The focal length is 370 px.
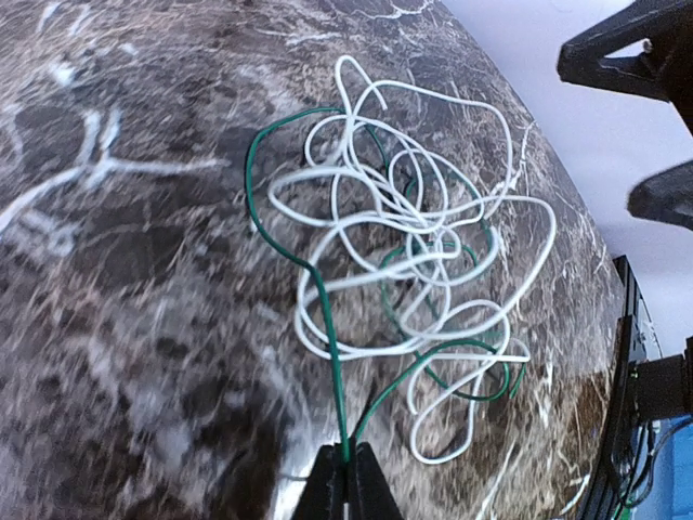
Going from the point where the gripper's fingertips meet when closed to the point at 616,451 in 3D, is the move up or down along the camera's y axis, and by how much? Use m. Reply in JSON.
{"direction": "down", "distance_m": 0.107}

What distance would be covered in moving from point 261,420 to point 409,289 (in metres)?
0.08

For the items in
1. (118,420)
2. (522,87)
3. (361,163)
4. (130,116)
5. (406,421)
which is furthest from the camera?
(522,87)

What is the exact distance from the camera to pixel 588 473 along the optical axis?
0.21 metres

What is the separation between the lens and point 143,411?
0.296 feet

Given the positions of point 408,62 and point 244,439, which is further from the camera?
point 408,62

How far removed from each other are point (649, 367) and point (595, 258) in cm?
12.7

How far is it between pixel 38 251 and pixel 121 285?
29 millimetres

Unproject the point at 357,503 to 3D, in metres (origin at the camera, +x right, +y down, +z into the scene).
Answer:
(0.004, 0.049, 0.065)

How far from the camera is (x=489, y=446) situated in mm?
157

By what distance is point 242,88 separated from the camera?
146 millimetres

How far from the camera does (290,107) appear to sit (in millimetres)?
157

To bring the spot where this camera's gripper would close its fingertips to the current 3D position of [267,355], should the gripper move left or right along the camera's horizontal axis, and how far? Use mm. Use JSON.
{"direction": "left", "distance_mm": 25}

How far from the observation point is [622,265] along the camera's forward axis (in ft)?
1.32

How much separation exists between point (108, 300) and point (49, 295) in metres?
0.02

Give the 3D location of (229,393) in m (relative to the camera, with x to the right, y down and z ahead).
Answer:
(-0.033, 0.041, 0.106)

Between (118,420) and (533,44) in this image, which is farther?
(533,44)

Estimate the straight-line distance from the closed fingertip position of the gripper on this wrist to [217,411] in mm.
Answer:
41

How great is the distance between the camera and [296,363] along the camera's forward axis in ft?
0.40

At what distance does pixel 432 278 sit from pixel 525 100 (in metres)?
0.34

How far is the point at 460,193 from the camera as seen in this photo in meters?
0.21

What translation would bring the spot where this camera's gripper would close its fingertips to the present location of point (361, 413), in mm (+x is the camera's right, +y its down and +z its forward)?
(6, 1, 35)

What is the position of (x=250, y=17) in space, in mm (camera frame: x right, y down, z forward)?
(-46, -128, 164)

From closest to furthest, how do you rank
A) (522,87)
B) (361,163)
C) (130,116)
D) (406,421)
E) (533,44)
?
(130,116) → (406,421) → (361,163) → (533,44) → (522,87)

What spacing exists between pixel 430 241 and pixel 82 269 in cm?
14.8

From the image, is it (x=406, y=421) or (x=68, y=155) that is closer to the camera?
(x=68, y=155)

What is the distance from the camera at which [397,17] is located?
0.831 ft
